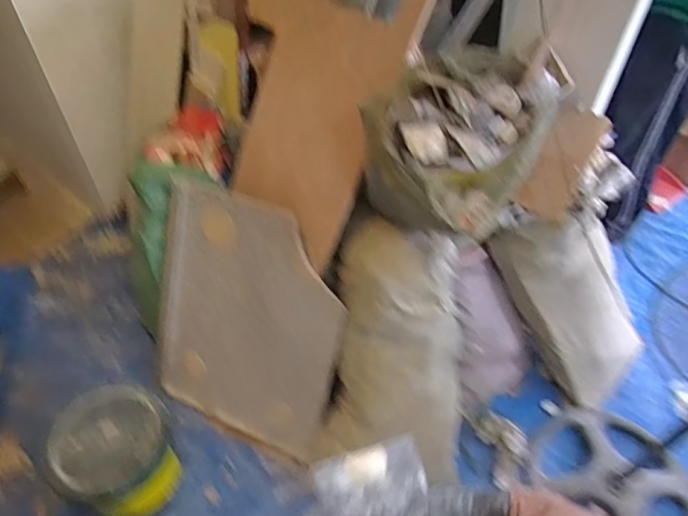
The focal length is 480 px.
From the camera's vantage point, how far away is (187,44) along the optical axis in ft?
5.31

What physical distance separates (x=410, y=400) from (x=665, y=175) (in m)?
1.92

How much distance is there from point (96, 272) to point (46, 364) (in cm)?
44.3

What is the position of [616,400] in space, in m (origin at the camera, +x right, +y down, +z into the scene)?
(0.950, 0.498, 1.688)

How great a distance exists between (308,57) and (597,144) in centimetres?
91.1

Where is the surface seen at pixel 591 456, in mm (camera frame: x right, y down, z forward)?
(780, 625, 1525)

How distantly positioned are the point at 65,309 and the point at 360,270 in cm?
129.7

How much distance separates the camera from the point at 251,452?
5.114ft

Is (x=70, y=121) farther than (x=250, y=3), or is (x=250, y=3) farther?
(x=70, y=121)

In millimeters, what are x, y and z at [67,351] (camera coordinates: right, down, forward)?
(-1045, 353, 1824)

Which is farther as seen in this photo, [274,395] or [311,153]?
[274,395]

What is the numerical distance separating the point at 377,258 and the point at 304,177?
0.33 metres

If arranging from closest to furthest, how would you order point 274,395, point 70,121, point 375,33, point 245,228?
1. point 375,33
2. point 245,228
3. point 274,395
4. point 70,121

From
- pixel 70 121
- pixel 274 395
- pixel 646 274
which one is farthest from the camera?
pixel 646 274

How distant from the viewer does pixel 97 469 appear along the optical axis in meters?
1.22

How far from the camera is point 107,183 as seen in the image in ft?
6.62

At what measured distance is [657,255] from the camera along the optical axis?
2237 millimetres

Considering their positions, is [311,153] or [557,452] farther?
[557,452]

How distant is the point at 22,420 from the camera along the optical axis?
161.0 centimetres

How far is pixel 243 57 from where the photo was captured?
149.9cm

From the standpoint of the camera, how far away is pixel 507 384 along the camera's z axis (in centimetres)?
169.1

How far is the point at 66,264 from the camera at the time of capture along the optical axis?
2073 millimetres

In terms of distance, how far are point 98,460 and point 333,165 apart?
97.6cm
